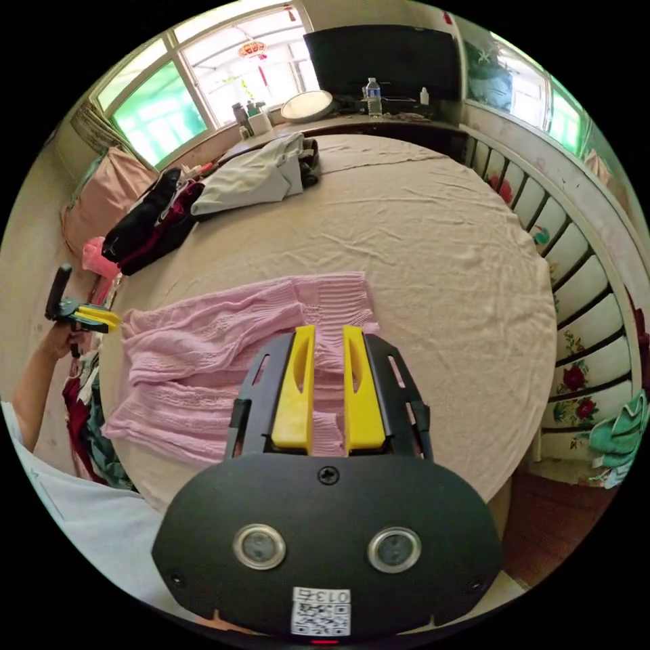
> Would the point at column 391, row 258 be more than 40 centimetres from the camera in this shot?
No.
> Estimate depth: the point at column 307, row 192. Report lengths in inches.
Around 14.1 inches.
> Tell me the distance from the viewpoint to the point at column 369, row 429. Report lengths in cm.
Somewhere near 6.2 centimetres.
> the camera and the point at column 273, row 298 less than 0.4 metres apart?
Yes.
